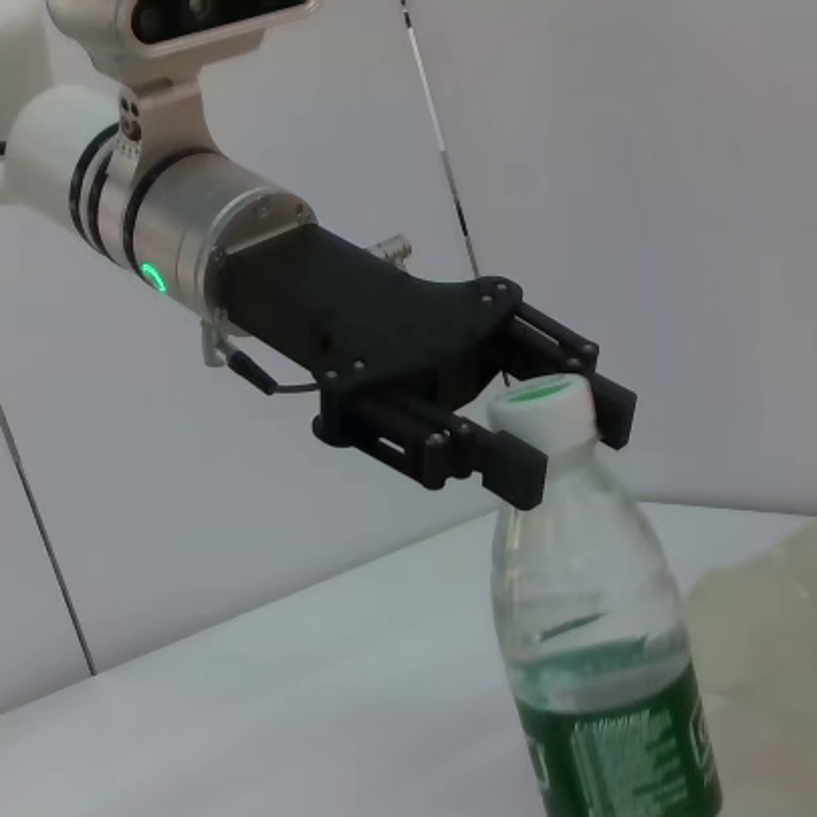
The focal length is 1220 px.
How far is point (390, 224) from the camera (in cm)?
98.4
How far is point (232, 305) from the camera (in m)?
0.426
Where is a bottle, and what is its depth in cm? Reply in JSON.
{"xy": [590, 626], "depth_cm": 38.5}
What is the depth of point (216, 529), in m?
0.945
